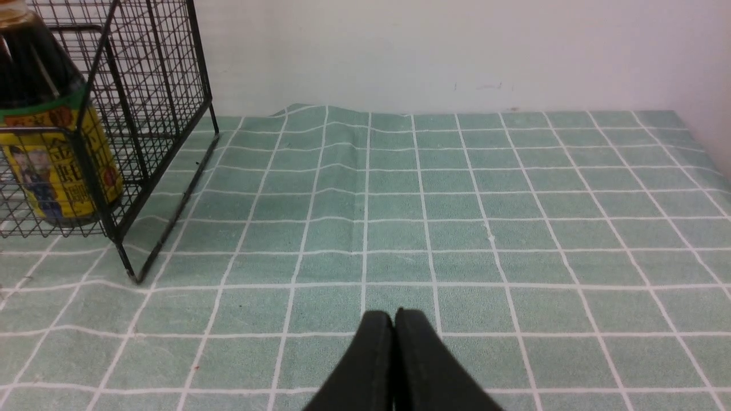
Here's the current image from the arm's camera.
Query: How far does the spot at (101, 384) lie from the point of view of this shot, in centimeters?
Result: About 30 centimeters from the camera.
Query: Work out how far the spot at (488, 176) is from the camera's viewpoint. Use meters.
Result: Roughly 0.47 meters.
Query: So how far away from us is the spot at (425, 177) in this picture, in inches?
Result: The camera is 18 inches from the spot at (425, 177).
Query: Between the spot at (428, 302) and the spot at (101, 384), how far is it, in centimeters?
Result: Roughly 20 centimeters.
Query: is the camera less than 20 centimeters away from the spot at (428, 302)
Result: No.
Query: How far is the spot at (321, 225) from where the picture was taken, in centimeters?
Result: Approximately 41 centimeters.
